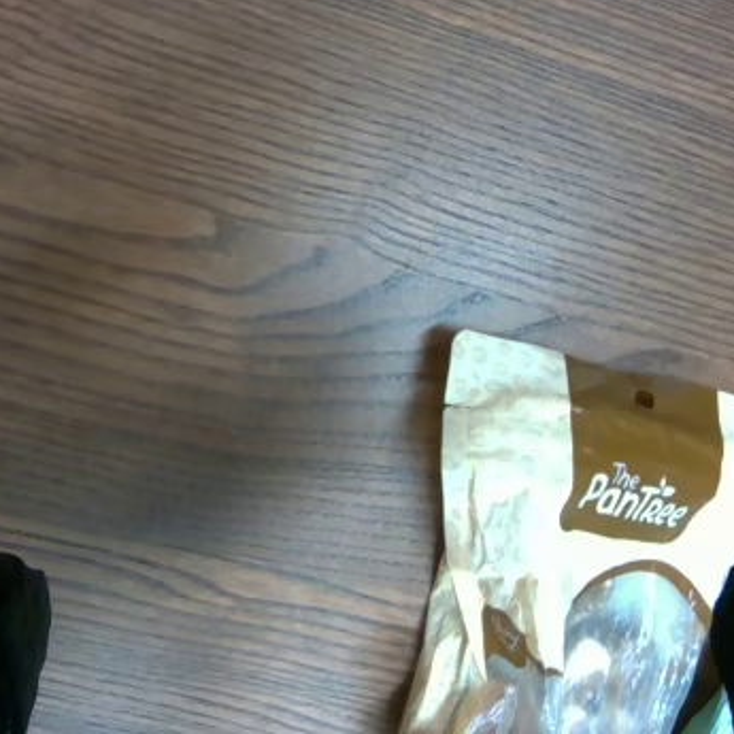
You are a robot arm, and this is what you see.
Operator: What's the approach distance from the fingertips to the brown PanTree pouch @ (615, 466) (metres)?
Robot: About 0.124 m
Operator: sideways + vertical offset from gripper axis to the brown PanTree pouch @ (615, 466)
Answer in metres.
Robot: Right: 0.084 m; down: 0.067 m
